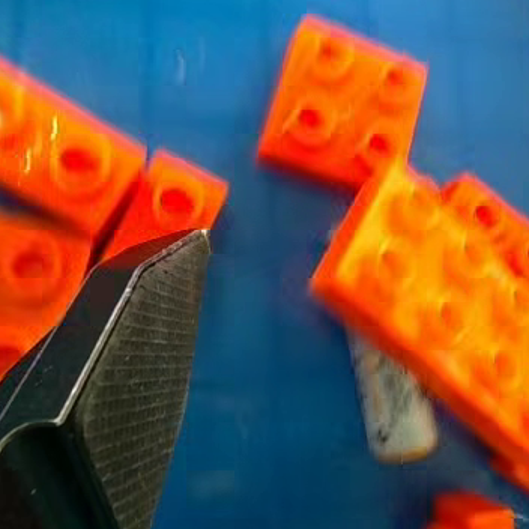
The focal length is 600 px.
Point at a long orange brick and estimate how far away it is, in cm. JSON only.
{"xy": [496, 350], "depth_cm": 12.2}
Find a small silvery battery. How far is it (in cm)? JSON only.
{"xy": [386, 405], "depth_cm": 12.5}
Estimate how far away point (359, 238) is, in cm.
11.4
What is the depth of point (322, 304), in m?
0.136
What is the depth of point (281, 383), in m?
0.130
